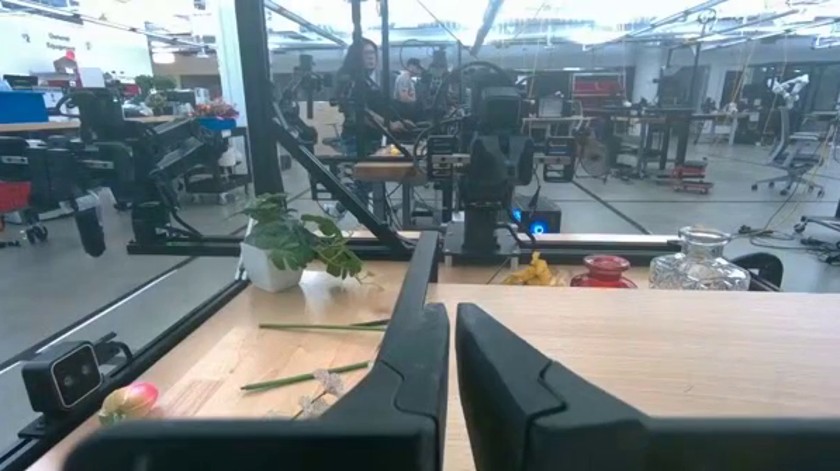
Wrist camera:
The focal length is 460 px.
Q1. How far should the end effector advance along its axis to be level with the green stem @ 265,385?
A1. Around 26 cm

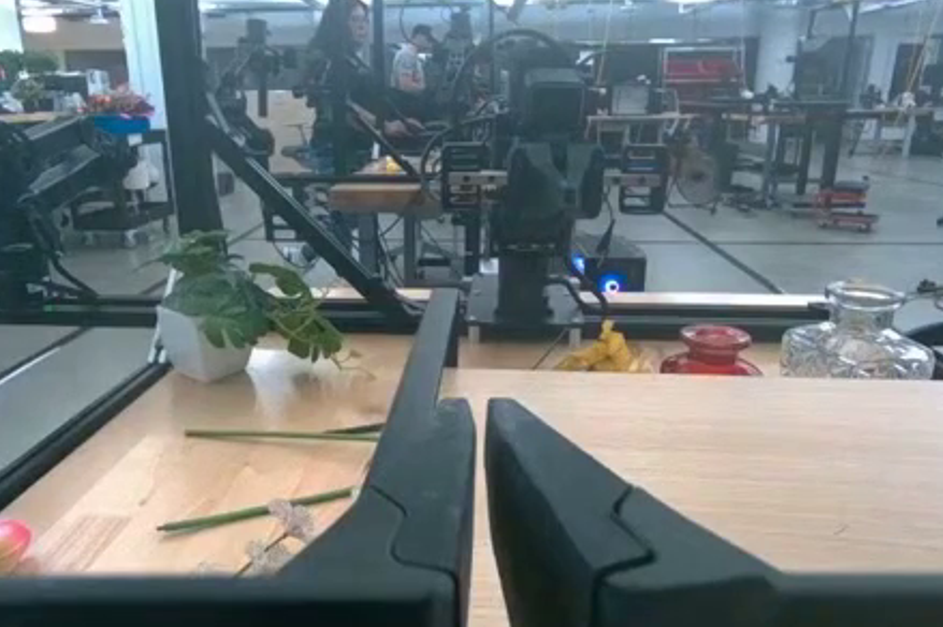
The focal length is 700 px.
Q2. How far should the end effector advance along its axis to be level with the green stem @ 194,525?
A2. Around 26 cm

